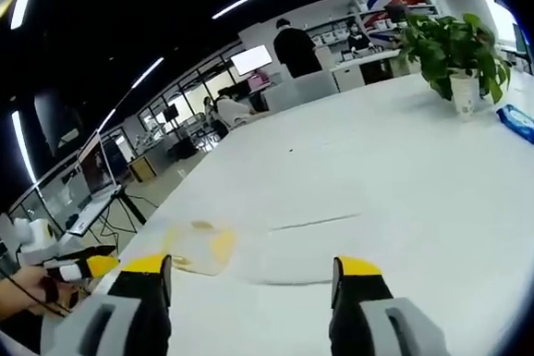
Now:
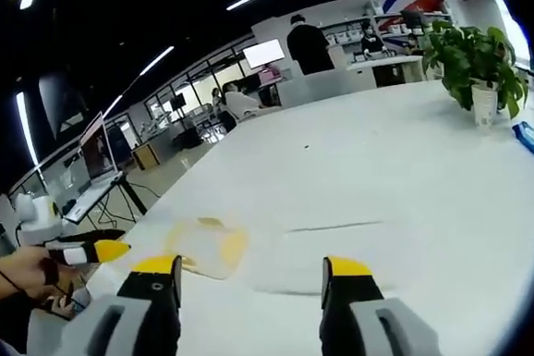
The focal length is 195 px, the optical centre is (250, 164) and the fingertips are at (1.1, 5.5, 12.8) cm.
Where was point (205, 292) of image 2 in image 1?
[198, 288]
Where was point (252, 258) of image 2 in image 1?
[241, 255]
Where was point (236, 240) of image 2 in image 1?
[226, 240]
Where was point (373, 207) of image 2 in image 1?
[354, 201]
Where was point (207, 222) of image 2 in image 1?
[200, 226]
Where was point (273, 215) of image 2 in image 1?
[260, 216]
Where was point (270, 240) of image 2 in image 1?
[257, 238]
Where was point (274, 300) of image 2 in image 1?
[263, 290]
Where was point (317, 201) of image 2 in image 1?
[301, 199]
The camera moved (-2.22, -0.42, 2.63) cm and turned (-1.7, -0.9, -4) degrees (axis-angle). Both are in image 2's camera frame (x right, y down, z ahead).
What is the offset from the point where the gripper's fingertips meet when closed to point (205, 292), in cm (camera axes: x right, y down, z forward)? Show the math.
In image 1: (198, 288)
Lens distortion: noticeable, but triangulation still works here
Corrected for the turn = (198, 288) rotated by (1.7, 0.9, 4) degrees = (194, 276)
Disparity in y = 276 - 292 = -16 px
Pixels from centre = 276 - 164 = 112 px
Depth = (focal length * move down - pixels from centre * move ahead) / disparity = (195 * (-0.42) - 112 * 2.63) / (-16) = (-81.9 - 294.56) / (-16) = -376.46 / (-16) = 23.5 cm
Right of the camera: about -6.5 cm
Down from the camera: about 18.8 cm
From the fingertips = (right, down, depth) - fingertips = (-6.5, 18.8, 23.5) - (1.1, 5.5, 12.8) = (-7.6, 13.3, 10.7) cm
Between the fingers? no
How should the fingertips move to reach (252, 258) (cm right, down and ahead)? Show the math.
In image 1: (241, 255)
Lens distortion: too large to triangulate
Depth: about 27.1 cm
Right of the camera: about 0.4 cm
Down from the camera: about 14.3 cm
From the fingertips = (right, down, depth) - fingertips = (0.4, 14.3, 27.1) - (1.1, 5.5, 12.8) = (-0.7, 8.8, 14.3) cm
Between the fingers? no
